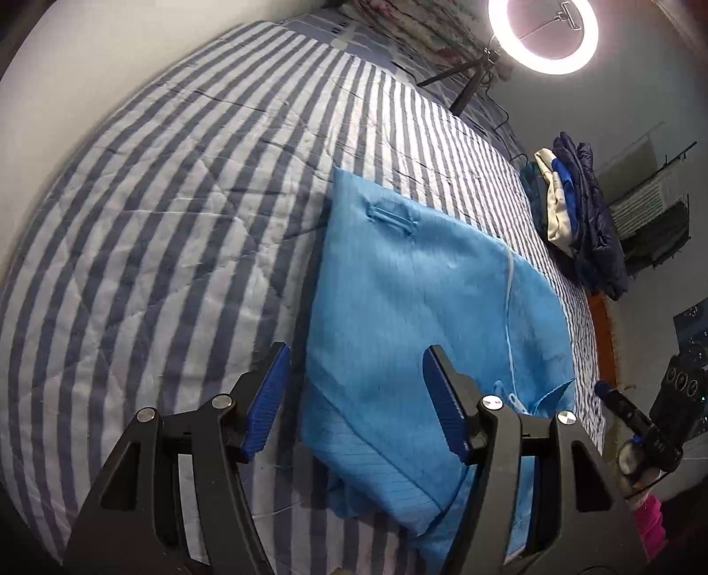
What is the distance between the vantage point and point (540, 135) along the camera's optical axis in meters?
1.213

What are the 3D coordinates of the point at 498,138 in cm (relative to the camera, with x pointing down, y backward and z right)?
(-45.7, -69.4, 45.7)

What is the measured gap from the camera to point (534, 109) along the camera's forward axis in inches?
42.68

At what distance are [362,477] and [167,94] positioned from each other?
339 mm

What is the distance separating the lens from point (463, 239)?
220 mm

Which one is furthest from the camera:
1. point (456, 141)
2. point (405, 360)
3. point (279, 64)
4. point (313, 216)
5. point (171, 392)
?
point (456, 141)

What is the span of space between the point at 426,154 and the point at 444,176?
39mm

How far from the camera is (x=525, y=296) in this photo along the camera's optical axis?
246 mm

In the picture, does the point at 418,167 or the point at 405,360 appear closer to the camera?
the point at 405,360

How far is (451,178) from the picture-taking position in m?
0.341

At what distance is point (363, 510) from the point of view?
120 millimetres

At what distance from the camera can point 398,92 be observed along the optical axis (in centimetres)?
39.8

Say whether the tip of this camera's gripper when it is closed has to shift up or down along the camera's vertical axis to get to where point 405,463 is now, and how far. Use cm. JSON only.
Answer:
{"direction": "down", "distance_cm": 6.7}

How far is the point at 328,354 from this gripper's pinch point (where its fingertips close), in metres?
0.016

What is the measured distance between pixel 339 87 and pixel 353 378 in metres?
0.354

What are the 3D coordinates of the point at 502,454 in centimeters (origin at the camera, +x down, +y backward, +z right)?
(4.4, -5.2, 3.8)

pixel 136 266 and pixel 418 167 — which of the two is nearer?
pixel 136 266

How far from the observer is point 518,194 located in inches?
19.98

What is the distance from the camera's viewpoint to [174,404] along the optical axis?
4.18 inches

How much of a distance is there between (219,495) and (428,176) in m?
0.341

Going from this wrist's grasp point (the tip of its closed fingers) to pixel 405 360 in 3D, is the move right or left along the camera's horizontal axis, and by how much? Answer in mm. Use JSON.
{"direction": "right", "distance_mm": 31}

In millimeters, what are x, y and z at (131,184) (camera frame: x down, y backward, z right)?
(-66, -129, -150)

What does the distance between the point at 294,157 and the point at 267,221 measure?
0.073 metres

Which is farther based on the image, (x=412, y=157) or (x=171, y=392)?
(x=412, y=157)

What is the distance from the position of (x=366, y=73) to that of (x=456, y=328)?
1.437 ft

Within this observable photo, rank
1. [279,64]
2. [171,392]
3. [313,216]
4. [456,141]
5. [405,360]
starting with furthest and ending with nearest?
[456,141] → [279,64] → [313,216] → [405,360] → [171,392]

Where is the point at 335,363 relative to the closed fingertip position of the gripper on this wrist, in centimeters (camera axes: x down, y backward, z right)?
(0.7, -0.7, -1.0)
